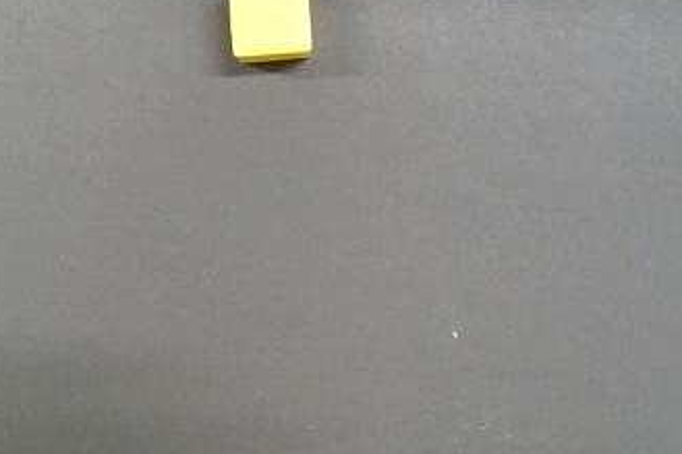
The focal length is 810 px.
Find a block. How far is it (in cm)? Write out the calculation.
Position in the image: (272, 19)
Edge pixels: (229, 21), (311, 15)
Span in pixels = sqrt((311 - 229)^2 + (21 - 15)^2) = 82 px
Actual span: about 5.2 cm
Depth = focal length * actual span / span in pixels = 810 * 5.2 / 82 = 51.4 cm
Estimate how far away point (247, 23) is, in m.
0.50
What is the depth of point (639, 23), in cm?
53.7
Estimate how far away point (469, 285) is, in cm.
56.6
